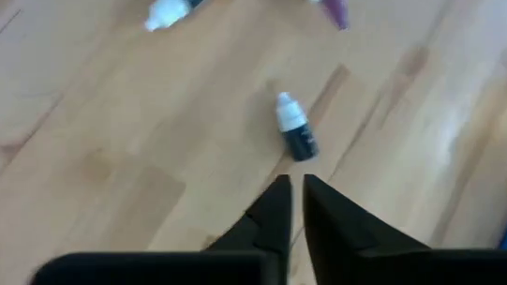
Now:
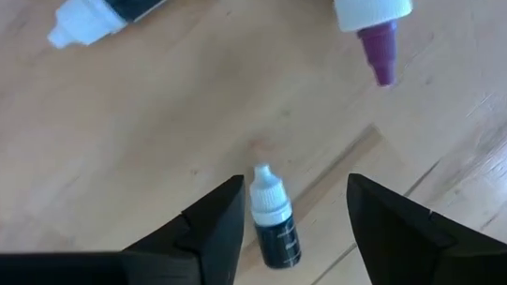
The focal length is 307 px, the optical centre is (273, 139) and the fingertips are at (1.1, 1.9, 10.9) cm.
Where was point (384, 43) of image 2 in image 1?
[339, 1]
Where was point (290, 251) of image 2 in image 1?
[311, 145]
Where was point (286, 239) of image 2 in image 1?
[307, 135]
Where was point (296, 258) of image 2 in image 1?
[316, 151]
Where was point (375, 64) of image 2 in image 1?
[334, 15]
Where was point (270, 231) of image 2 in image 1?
[295, 131]
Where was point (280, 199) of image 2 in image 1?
[297, 110]
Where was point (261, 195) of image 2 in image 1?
[285, 109]
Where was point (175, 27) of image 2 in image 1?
[213, 15]
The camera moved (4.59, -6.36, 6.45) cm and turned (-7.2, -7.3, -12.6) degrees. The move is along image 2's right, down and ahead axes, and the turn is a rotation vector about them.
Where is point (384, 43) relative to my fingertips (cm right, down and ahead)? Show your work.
In image 1: (339, 1)
Lens distortion: small
Corrected for the turn = (339, 1) rotated by (7.2, 7.3, 12.6) degrees = (424, -31)
Parallax in y = -31 − 43 = -74 px
Pixels from centre = -31 − 139 = -170 px
Depth = (focal length × move down − pixels from centre × move ahead) ÷ parallax = (307 × (-6.36) − (-170) × 6.45) ÷ (-74) = (-1952.52 − (-1096.5)) ÷ (-74) = -856.02 ÷ (-74) = 11.6 cm
Right of the camera = (x − centre x) × depth ÷ focal length = (384 − 273) × 11.6 ÷ 307 = 4.2 cm
Down from the camera = (y − centre y) × depth ÷ focal length = (43 − 139) × 11.6 ÷ 307 = -3.6 cm
Offset = (right, down, depth) − fingertips = (4.2, -3.6, 11.6) − (1.1, 1.9, 10.9) = (3.1, -5.5, 0.7) cm
Between the fingers? no
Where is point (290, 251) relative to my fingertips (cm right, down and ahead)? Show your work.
In image 1: (311, 145)
Lens distortion: small
Corrected for the turn = (311, 145) rotated by (7.2, 7.3, 12.6) degrees = (354, 119)
Parallax in y = 119 − 251 = -132 px
Pixels from centre = 119 − 139 = -20 px
Depth = (focal length × move down − pixels from centre × move ahead) ÷ parallax = (307 × (-6.36) − (-20) × 6.45) ÷ (-132) = (-1952.52 − (-129)) ÷ (-132) = -1823.52 ÷ (-132) = 13.8 cm
Right of the camera = (x − centre x) × depth ÷ focal length = (290 − 273) × 13.8 ÷ 307 = 0.8 cm
Down from the camera = (y − centre y) × depth ÷ focal length = (251 − 139) × 13.8 ÷ 307 = 5.0 cm
Offset = (right, down, depth) − fingertips = (0.8, 5.0, 13.8) − (1.1, 1.9, 10.9) = (-0.3, 3.1, 2.9) cm
Between the fingers? no
